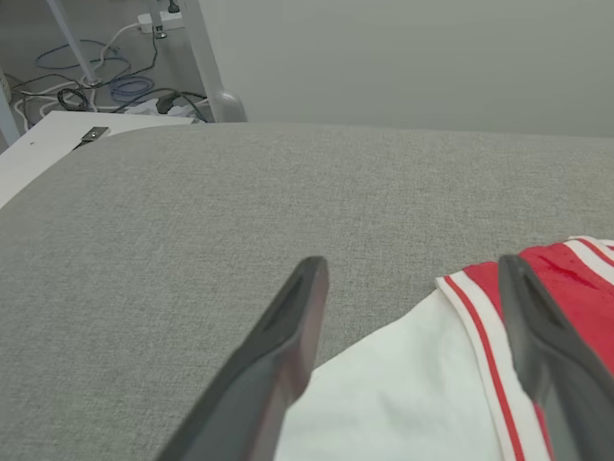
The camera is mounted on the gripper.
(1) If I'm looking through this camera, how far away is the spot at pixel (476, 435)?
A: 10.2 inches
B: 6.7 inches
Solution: B
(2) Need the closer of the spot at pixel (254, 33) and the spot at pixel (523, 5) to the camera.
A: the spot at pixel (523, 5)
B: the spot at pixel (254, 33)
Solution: A
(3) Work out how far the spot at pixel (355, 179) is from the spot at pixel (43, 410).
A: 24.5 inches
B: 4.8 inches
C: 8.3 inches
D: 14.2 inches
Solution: C
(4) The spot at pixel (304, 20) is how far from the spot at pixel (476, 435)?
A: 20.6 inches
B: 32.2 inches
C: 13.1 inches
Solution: A
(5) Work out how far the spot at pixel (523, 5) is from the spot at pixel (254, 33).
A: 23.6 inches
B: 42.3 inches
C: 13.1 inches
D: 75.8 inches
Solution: C
